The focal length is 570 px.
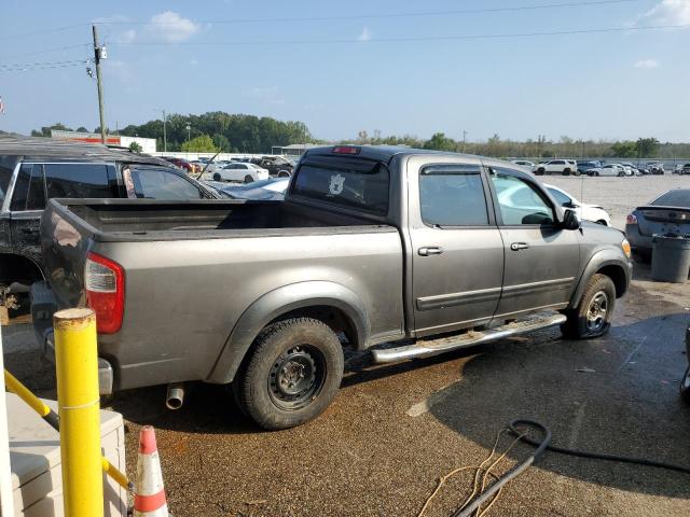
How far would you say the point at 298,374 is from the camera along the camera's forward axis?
3.83 metres

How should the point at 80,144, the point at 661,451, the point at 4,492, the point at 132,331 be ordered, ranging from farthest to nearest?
the point at 80,144 → the point at 661,451 → the point at 132,331 → the point at 4,492

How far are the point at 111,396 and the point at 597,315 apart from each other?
190 inches

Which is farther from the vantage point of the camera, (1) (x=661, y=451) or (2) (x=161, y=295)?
(1) (x=661, y=451)

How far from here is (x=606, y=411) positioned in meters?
4.34

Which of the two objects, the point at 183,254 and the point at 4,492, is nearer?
the point at 4,492

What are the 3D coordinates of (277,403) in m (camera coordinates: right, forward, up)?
(-0.44, 3.73, -0.95)

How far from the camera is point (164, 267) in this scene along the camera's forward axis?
309 centimetres

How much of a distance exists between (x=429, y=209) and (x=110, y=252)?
7.78 feet

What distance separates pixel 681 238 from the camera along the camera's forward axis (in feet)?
30.0

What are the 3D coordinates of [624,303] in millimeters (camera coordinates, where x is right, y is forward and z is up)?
(3878, 7875, -620)

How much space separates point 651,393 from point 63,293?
4.56m

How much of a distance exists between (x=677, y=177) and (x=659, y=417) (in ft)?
219

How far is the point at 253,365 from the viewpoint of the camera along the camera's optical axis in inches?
139

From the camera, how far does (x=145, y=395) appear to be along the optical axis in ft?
14.1

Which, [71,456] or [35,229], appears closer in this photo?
[71,456]

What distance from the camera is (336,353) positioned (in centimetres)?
386

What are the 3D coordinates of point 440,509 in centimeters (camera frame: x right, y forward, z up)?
(51, 305, -135)

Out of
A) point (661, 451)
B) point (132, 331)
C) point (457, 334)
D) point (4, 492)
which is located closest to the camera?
point (4, 492)

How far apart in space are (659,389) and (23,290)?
6445 mm

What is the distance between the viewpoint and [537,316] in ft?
17.5

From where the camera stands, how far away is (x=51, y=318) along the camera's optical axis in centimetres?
364

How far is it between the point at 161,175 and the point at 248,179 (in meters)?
33.9
